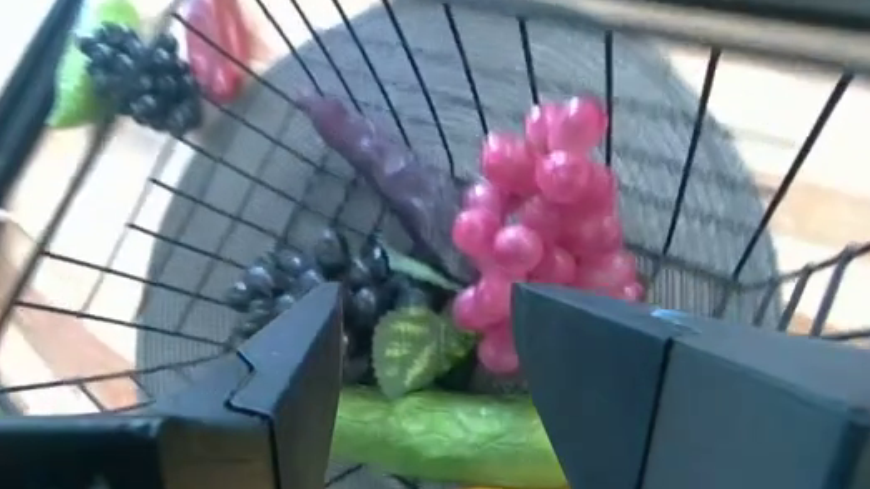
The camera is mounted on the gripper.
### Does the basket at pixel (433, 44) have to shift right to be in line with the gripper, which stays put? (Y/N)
N.

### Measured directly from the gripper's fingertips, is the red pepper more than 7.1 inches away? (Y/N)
Y.

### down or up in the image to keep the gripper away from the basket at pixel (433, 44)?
down

